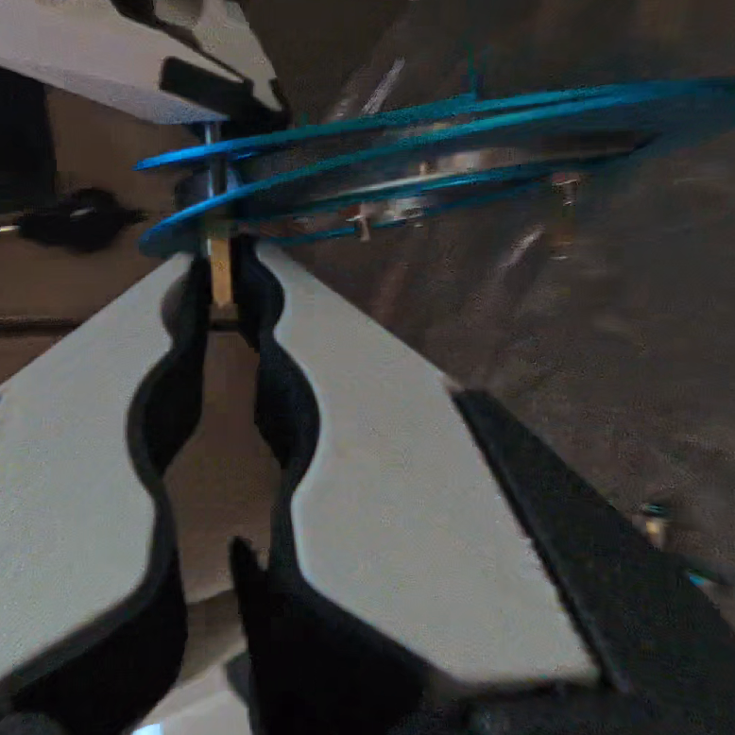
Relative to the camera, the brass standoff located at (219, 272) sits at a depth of 12.9 centimetres.
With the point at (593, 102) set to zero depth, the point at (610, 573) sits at -4.5 centimetres.
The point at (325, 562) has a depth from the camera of 7.5 centimetres.
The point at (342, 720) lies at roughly 7.7 centimetres from the camera.
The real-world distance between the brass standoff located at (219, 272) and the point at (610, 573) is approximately 7.9 centimetres.
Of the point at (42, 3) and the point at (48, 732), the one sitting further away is the point at (42, 3).
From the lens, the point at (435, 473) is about 8.7 centimetres away.
